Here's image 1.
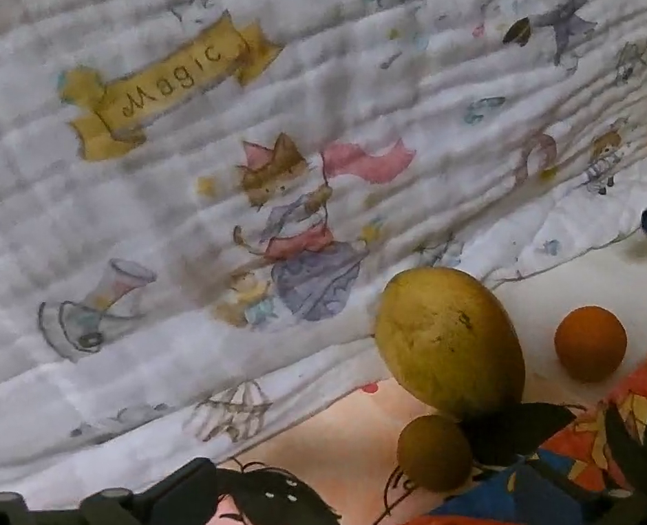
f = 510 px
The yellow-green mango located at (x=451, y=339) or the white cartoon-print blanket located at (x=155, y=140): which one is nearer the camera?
The white cartoon-print blanket
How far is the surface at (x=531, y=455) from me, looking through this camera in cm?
17.4 centimetres
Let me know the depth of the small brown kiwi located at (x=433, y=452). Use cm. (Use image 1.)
17.0 centimetres
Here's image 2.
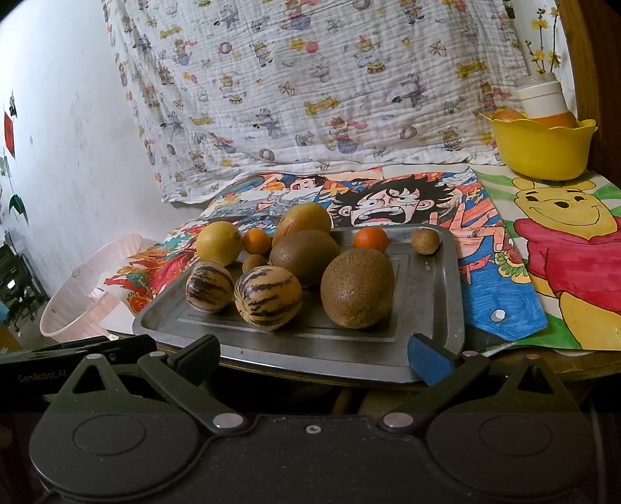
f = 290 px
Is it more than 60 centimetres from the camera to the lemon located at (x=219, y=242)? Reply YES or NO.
NO
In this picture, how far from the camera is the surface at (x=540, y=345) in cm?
13.3 centimetres
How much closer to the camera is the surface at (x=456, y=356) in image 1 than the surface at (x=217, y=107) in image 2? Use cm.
40.9 centimetres
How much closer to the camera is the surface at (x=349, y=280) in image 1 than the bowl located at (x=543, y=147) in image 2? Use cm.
7.9 centimetres
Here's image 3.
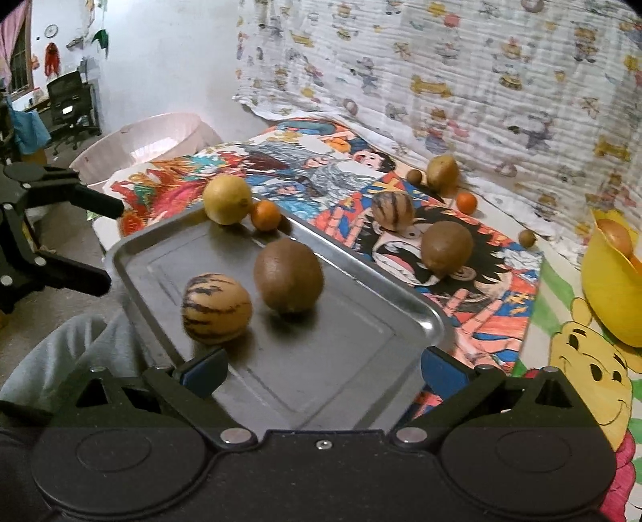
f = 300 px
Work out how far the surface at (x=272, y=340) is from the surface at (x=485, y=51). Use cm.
48.0 centimetres
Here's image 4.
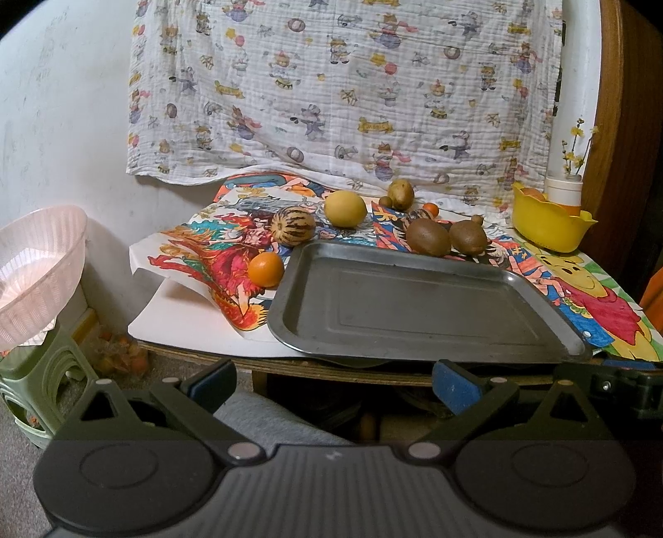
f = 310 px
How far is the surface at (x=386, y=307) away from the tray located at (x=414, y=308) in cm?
2.8 centimetres
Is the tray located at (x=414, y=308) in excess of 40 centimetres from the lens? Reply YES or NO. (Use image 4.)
NO
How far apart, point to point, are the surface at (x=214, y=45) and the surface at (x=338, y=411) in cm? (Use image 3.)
102.6 centimetres
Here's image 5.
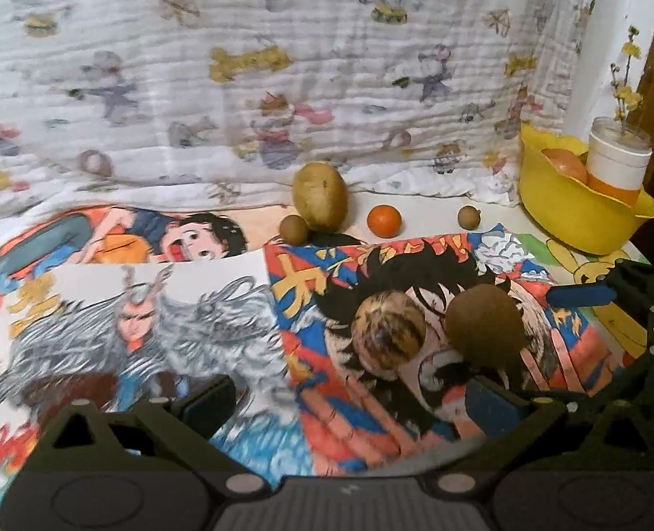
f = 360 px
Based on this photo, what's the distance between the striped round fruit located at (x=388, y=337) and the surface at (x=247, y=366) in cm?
9.6 centimetres
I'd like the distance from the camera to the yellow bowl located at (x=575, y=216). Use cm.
33.9 centimetres
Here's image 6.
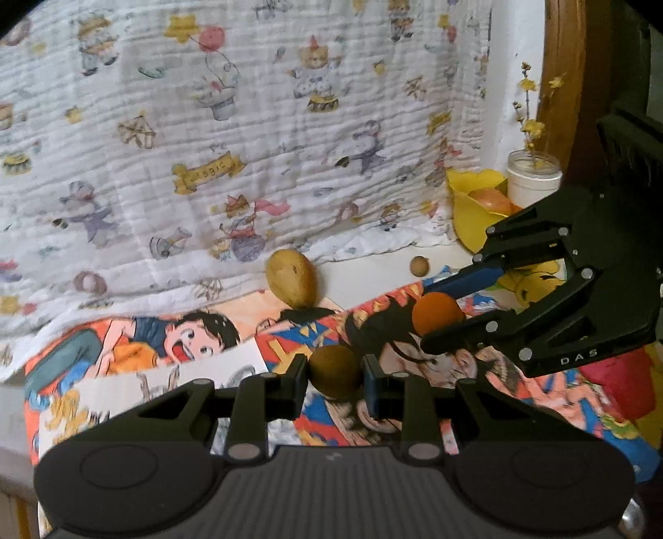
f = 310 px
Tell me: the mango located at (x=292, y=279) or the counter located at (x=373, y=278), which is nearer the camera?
The mango
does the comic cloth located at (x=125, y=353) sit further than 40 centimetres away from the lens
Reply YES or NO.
NO
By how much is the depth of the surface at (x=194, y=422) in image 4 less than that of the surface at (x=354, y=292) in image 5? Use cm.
22.5 centimetres
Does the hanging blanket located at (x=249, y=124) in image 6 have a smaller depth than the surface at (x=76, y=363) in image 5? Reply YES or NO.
NO
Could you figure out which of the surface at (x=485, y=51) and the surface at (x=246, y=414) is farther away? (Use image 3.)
The surface at (x=485, y=51)
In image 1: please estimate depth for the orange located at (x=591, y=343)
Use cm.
19.6 centimetres
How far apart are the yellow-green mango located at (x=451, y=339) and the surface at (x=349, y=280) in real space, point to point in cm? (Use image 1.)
5.1 centimetres
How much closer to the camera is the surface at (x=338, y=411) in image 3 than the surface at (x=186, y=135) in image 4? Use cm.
36.3 centimetres
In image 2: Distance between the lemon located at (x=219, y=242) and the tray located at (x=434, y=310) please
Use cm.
24.5 centimetres
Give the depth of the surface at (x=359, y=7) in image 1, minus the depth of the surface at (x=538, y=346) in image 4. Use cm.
-8.3 centimetres
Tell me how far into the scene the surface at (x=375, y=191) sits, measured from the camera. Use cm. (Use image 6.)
38.2 centimetres
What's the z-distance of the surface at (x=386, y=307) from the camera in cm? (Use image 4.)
28.4 centimetres
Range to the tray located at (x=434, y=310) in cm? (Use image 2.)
20.1 centimetres
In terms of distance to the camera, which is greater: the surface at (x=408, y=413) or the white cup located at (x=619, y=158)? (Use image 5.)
The white cup located at (x=619, y=158)
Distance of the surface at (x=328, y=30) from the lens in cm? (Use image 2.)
42.2 centimetres
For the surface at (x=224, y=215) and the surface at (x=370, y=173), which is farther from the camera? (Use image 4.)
The surface at (x=370, y=173)
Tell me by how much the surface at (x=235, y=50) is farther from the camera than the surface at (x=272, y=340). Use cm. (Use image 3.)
42.0 centimetres
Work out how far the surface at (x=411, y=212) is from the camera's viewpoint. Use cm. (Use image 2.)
35.5 centimetres
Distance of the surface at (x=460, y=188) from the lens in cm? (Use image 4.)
62.0 centimetres
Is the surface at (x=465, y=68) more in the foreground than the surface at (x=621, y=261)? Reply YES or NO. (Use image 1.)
YES
